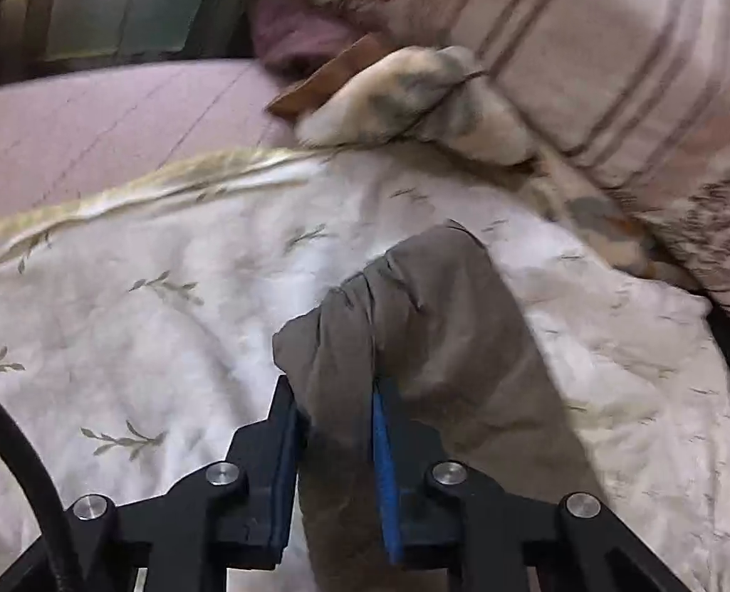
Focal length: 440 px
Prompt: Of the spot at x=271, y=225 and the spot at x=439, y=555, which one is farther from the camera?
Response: the spot at x=271, y=225

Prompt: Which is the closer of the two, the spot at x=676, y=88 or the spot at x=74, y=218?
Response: the spot at x=74, y=218

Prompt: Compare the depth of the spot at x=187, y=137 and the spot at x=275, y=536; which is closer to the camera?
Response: the spot at x=275, y=536

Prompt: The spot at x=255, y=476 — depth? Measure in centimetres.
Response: 7.9 cm

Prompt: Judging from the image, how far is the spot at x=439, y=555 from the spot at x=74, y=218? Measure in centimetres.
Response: 15.3 cm

